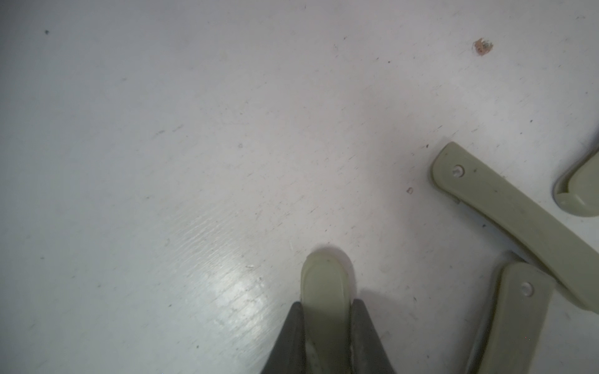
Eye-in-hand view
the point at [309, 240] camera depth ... 10.3 centimetres
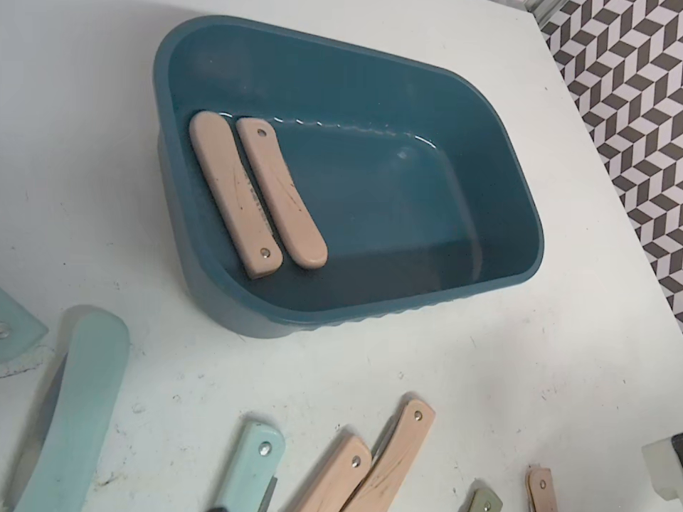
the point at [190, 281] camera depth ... 27.1 centimetres
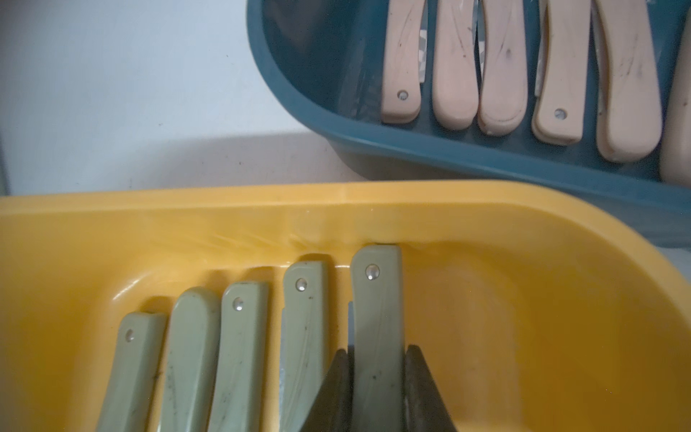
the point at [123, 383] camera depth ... 10.6 centimetres
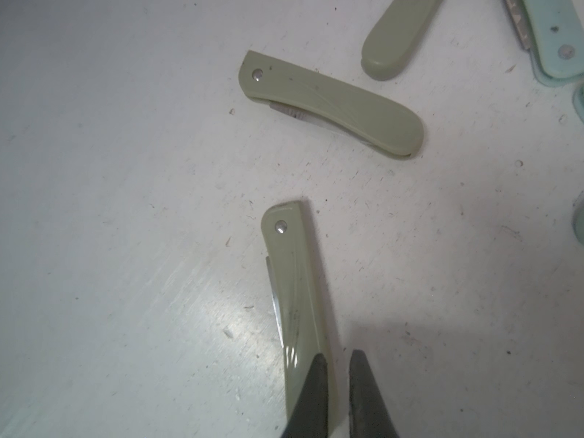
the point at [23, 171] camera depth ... 15.4 centimetres
